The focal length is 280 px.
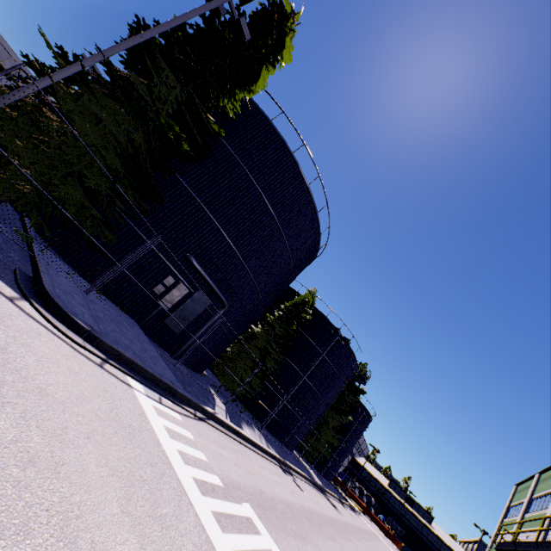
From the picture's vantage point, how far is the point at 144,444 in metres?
4.77

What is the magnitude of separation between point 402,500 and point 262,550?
8601 cm

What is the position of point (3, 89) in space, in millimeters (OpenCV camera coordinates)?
(-7791, -5346, 7902)

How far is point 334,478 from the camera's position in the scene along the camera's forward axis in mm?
66250

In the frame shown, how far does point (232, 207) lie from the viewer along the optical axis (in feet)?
47.2

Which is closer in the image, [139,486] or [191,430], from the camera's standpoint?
[139,486]

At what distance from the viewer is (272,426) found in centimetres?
2673

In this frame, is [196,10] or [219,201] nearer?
[196,10]

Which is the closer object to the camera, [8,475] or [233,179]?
[8,475]

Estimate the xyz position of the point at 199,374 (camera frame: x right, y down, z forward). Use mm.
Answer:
(-4887, 6378, 17672)

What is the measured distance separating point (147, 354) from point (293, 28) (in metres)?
14.5

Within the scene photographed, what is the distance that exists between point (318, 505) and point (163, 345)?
12501 millimetres

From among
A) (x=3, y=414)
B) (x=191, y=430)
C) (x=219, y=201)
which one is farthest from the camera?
(x=219, y=201)

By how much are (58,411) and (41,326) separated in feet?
7.69

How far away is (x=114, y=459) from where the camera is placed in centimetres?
378

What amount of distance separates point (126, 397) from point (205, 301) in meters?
8.61

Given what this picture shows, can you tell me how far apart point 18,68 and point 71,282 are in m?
5.42

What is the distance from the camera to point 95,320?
738cm

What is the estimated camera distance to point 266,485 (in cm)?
947

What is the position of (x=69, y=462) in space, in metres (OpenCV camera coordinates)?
(-2.29, 2.08, 3.06)

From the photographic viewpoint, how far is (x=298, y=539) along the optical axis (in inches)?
300

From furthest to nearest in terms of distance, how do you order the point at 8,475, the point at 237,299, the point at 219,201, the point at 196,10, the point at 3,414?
1. the point at 237,299
2. the point at 219,201
3. the point at 196,10
4. the point at 3,414
5. the point at 8,475

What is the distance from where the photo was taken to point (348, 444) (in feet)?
146
